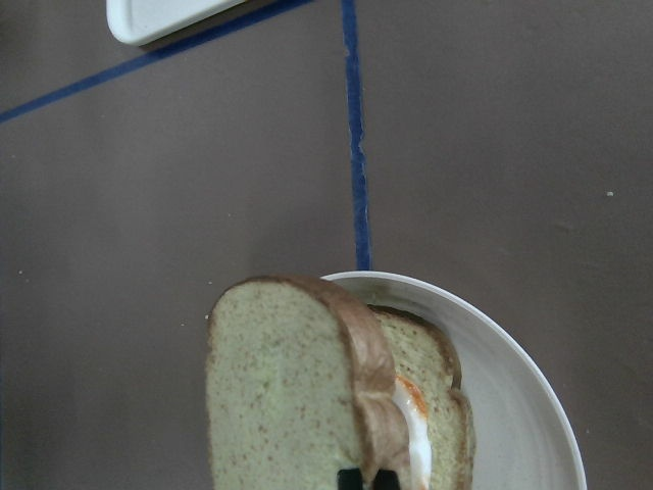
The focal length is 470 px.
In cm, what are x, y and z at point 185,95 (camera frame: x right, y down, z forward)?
(-10.6, -11.0, 35.0)

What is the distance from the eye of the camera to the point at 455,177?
0.255m

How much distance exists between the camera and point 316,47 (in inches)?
11.72

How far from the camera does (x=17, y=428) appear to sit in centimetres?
43.9

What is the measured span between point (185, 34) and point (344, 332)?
0.295 metres

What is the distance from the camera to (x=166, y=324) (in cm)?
35.2

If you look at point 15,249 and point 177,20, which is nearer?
point 177,20

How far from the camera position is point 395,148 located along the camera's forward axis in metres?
0.271

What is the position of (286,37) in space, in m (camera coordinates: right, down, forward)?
(-0.027, -0.135, 0.309)

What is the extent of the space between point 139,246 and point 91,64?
0.554 ft

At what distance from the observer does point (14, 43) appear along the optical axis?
462 mm

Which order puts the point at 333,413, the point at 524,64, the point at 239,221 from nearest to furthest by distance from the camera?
the point at 333,413
the point at 524,64
the point at 239,221

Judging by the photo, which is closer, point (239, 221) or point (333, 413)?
point (333, 413)

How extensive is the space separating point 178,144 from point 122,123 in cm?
6.6

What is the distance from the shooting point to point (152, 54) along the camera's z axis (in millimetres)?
367

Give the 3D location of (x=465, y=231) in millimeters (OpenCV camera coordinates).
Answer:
(73, -7, 251)

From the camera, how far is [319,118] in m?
0.295

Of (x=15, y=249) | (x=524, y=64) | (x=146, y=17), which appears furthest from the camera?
(x=15, y=249)

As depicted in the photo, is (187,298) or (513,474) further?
(187,298)

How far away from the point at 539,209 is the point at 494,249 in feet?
0.095

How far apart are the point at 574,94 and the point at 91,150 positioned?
363 mm

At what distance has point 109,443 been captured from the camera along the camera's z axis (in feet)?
1.240

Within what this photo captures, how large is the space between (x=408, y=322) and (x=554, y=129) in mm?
120
